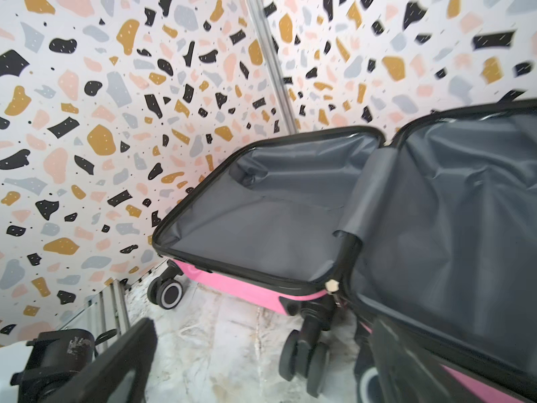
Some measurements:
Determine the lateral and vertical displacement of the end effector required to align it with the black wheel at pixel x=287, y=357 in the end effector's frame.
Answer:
1.1in to the right, 7.7in down
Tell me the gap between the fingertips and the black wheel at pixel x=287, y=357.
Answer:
around 8.8in
